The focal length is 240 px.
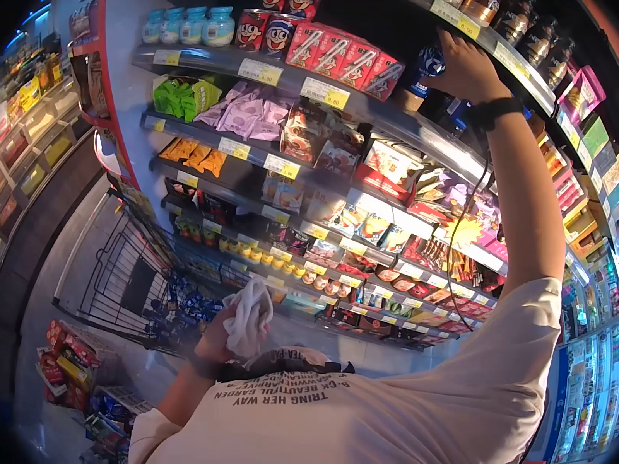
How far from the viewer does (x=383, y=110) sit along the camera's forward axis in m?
0.390

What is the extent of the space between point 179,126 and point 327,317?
123.2 centimetres

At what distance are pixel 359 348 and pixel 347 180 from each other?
136.8cm

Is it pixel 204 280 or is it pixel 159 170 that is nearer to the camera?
pixel 159 170

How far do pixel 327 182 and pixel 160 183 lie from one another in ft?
2.129

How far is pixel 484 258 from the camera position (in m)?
0.581

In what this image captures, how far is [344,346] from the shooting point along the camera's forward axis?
4.771 feet

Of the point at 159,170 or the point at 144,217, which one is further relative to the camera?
the point at 144,217

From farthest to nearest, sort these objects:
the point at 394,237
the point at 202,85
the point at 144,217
the point at 144,217
the point at 394,237
the point at 202,85

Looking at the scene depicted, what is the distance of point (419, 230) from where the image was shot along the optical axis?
0.637m

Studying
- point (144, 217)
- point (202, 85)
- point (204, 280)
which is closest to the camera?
point (202, 85)

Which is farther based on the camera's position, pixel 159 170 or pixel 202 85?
pixel 159 170

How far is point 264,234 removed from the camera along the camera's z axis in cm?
85.6

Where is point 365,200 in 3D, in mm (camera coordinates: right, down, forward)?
(135, -76, 561)

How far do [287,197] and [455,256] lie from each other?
65.4 cm

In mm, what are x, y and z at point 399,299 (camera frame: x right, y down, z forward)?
(390, 291, 954)

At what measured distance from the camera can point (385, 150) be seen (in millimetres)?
531

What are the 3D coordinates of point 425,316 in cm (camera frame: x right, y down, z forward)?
(62.0, 44.9, 110.8)

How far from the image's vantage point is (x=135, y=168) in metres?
0.661

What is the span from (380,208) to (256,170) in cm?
44.9

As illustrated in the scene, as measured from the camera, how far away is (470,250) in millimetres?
581

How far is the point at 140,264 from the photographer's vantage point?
806 millimetres

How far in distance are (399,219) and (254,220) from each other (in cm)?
48.5
